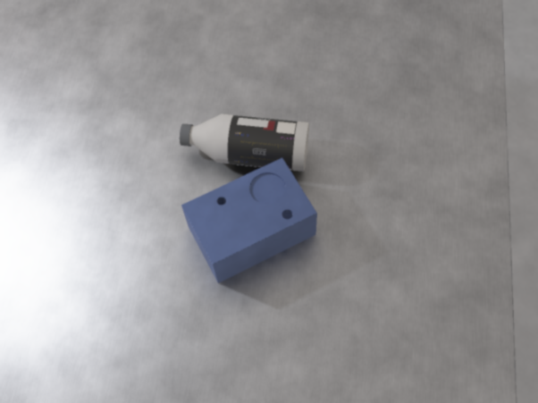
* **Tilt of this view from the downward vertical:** 28°
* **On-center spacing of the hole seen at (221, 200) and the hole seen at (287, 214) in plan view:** 84 mm
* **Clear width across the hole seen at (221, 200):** 12 mm
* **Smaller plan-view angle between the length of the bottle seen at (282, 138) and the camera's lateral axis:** 8°
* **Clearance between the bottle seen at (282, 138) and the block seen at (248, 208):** 5 mm
